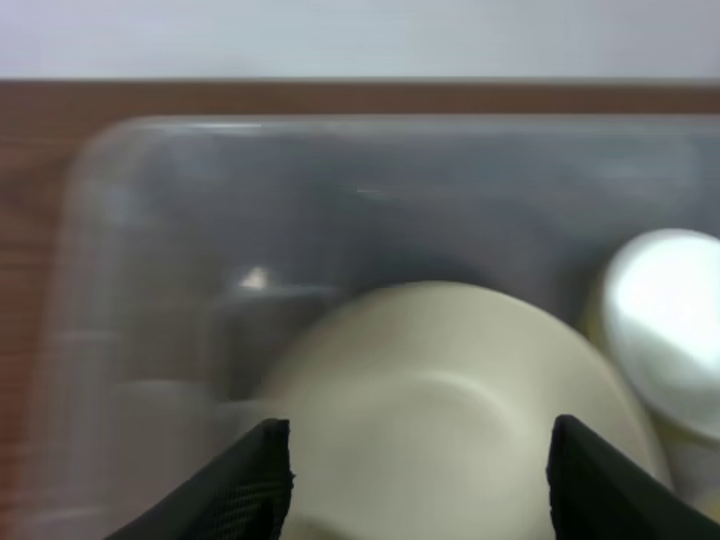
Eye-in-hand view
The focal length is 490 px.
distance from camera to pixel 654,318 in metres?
0.249 m
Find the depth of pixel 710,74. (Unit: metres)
0.439 m
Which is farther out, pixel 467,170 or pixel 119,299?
Pixel 467,170
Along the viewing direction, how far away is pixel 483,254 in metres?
0.291 m
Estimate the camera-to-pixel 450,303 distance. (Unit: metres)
0.228 m
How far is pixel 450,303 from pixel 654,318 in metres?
0.119 m
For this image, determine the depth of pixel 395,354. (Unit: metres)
0.228 m
